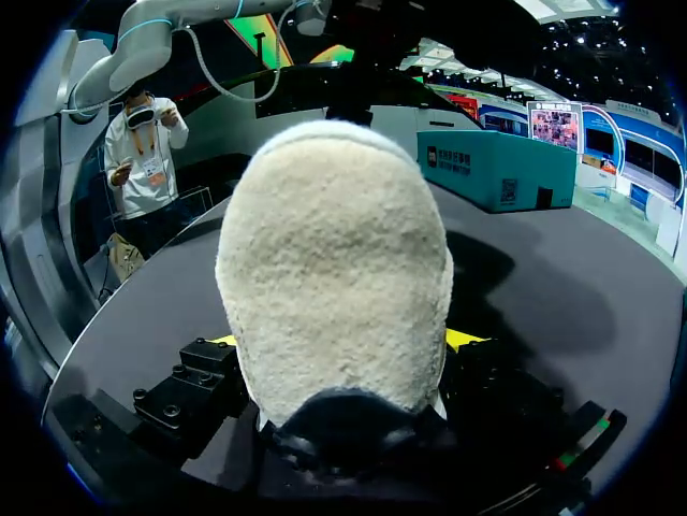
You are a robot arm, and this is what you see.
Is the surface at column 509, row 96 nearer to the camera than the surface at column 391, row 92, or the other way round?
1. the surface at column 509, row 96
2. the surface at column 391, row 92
2.
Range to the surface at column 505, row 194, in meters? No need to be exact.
0.3 metres
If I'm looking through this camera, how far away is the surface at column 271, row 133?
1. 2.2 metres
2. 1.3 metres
1.
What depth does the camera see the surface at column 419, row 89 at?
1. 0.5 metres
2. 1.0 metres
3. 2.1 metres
3.
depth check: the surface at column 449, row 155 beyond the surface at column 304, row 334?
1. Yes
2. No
1.
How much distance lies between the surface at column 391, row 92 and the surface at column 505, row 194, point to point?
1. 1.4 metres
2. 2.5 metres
2.
